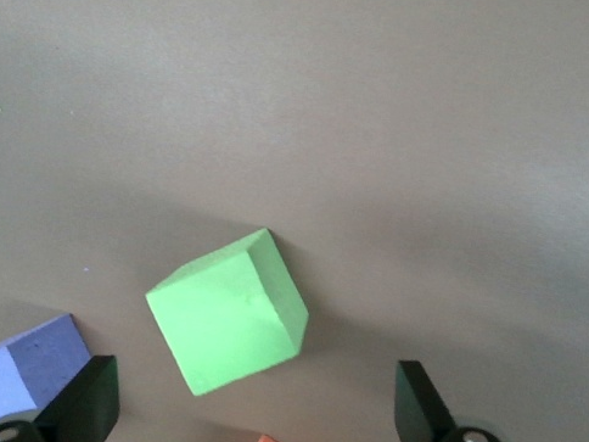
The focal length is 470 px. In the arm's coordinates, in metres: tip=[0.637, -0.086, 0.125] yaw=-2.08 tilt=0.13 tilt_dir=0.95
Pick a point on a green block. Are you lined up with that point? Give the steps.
Green block: at (229, 311)
Going straight down, the gripper lands at: (286, 317)
Gap right in the picture ≈ -0.027 m
Gap up in the picture ≈ 0.004 m
Picture right, in the arm's axes = (cos(yaw), sin(yaw)) = (cos(-2.08), sin(-2.08)) = (-0.487, -0.873)
Picture up, in the arm's axes = (-sin(yaw), cos(yaw)) = (0.873, -0.487)
Move = gap right × picture right + gap up × picture up = -0.027 × (-0.487, -0.873) + 0.004 × (0.873, -0.487) = (0.017, 0.022) m
Goal = tip + move = (0.637, -0.086) + (0.017, 0.022) = (0.654, -0.064) m
Length of the move = √(0.017² + 0.022²) = 0.028 m
Lined up (within 0.02 m)? 0.028 ≥ 0.02, so no
